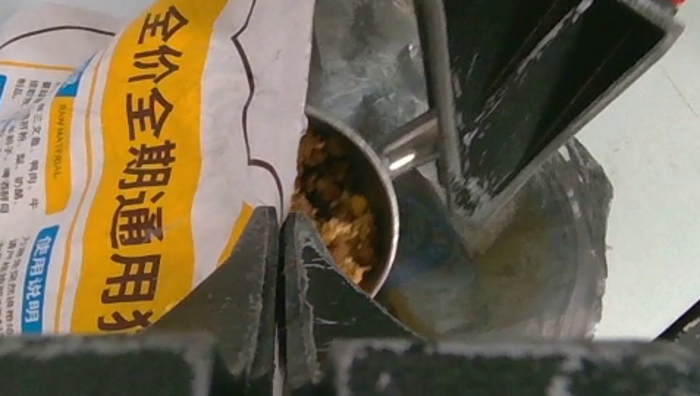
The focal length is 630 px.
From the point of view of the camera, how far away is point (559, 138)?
0.185 m

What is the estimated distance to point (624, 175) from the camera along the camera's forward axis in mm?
453

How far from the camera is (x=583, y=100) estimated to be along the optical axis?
18.0 centimetres

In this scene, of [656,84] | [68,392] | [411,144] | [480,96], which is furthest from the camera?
[656,84]

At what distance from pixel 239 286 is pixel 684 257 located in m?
0.438

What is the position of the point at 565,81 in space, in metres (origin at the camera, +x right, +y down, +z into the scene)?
(0.060, -0.033, 0.180)

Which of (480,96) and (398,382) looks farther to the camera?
(480,96)

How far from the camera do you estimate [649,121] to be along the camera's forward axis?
0.456 meters

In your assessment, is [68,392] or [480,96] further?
[480,96]

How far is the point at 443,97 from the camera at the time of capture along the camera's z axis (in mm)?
184

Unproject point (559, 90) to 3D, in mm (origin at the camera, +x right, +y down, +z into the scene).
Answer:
(59, -31, 181)

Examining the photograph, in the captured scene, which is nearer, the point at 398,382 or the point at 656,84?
the point at 398,382

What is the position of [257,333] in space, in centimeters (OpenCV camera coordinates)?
(-1.2, 1.7, 7.9)

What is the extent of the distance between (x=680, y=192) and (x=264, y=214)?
0.406m

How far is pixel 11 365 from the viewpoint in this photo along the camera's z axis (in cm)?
3.3

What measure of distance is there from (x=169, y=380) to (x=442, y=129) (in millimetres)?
163

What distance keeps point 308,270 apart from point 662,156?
42.0cm

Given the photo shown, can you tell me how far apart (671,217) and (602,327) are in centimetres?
9.0

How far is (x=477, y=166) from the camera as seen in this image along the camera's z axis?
193 mm

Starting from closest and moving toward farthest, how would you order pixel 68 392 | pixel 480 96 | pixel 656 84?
pixel 68 392
pixel 480 96
pixel 656 84

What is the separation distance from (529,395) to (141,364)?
20mm

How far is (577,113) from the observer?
0.180m

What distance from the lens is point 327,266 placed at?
10.6cm
